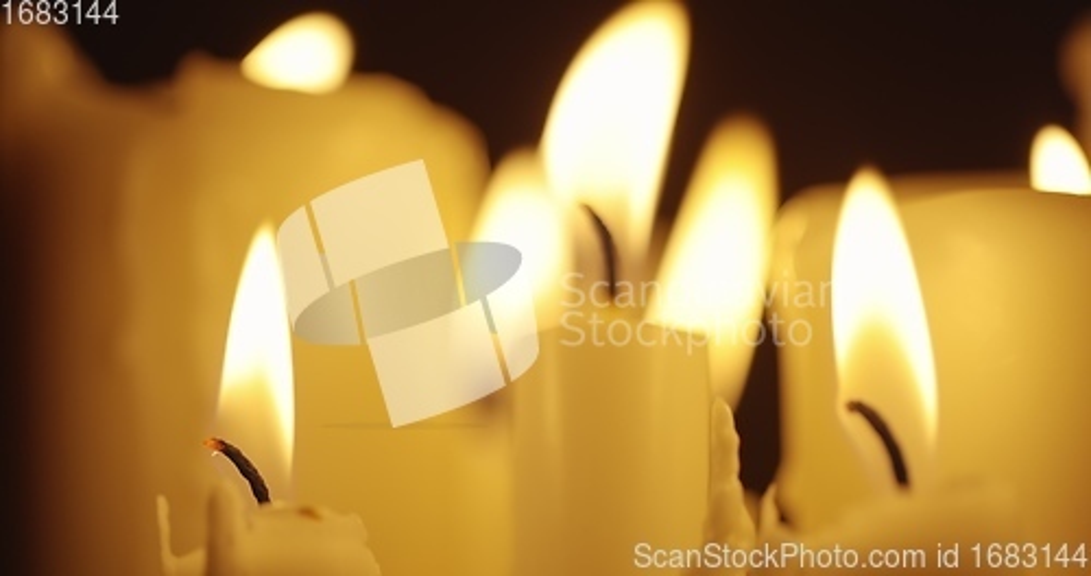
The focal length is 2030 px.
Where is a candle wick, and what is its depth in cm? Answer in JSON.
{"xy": [605, 249], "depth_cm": 22.0}
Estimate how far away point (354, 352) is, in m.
0.228
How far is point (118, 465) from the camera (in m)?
0.229
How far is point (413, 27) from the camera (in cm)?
24.5
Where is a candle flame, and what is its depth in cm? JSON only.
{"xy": [882, 319], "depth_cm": 21.0}
